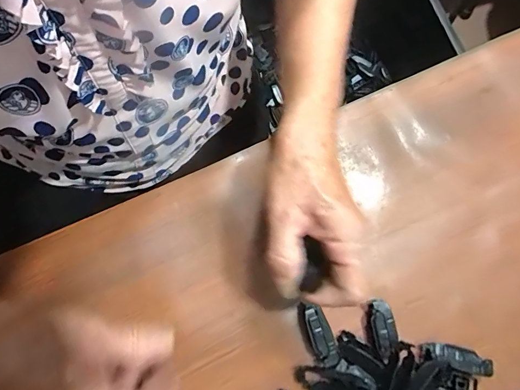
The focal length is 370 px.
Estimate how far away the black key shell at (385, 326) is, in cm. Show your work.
Endpoints: (378, 299), (387, 360)
Actual size ≈ 5.0 cm
Size in pixels = √((387 − 378)² + (360 − 299)²) = 62 px
Distance from the camera = focal length × actual size ÷ size in pixels = 370 × 5.0 ÷ 62 = 29.8 cm
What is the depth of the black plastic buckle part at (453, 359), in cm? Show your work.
Endpoints: (418, 347), (493, 369)
Actual size ≈ 6.3 cm
Size in pixels = √((493 − 418)² + (369 − 347)²) = 78 px
Distance from the camera = focal length × actual size ÷ size in pixels = 370 × 6.3 ÷ 78 = 29.9 cm
